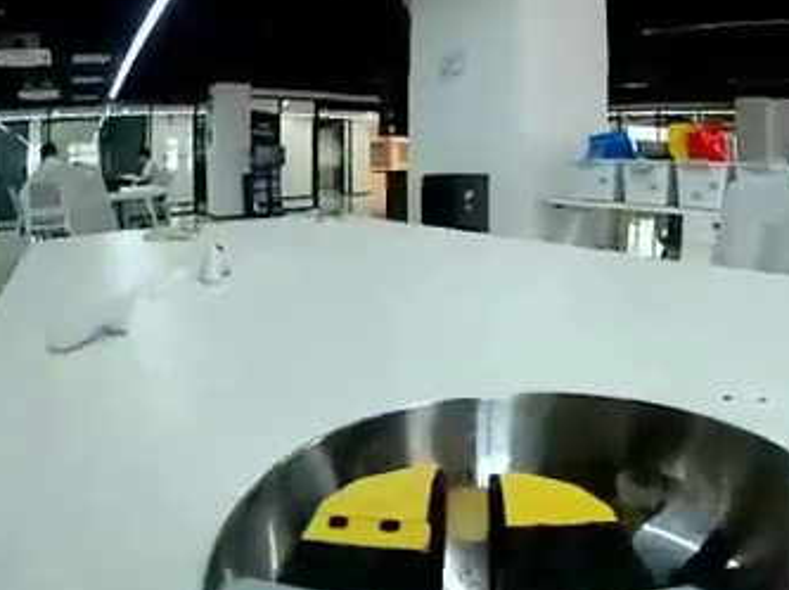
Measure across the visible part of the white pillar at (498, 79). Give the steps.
True size ≈ 140.4 cm
Edge pixels: (410, 79), (604, 81)
Apparent size = sqrt((604 - 410)^2 + (81 - 79)^2) = 194 px
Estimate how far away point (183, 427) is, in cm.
32.0
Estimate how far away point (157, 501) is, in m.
0.228
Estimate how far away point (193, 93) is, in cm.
624.8
